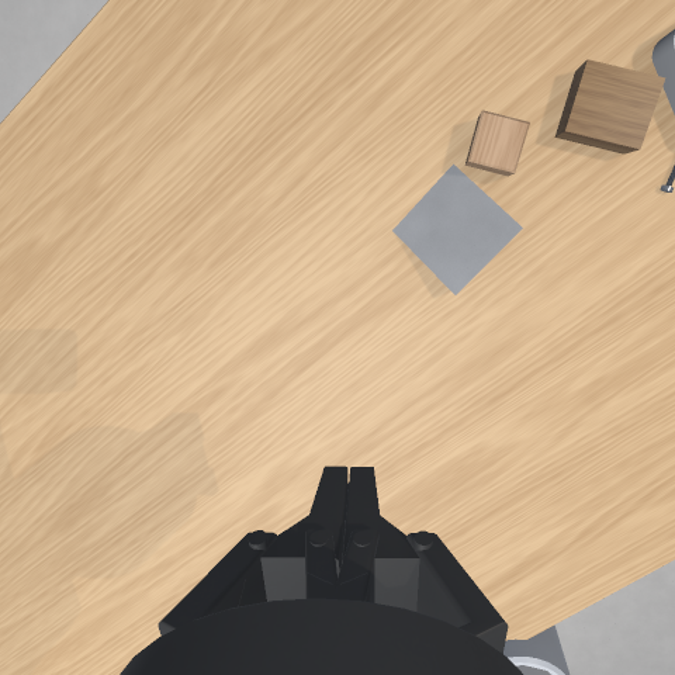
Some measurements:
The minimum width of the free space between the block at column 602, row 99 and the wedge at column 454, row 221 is 0.057 m.
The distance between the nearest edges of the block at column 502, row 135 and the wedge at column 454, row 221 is 0.004 m.
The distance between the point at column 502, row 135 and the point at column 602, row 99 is 0.062 m.
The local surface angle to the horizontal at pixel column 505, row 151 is 0 deg.
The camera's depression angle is 72 deg.
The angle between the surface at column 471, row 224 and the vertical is 67 deg.
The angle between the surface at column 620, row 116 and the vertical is 90 deg.
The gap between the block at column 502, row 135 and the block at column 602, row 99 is 0.022 m.
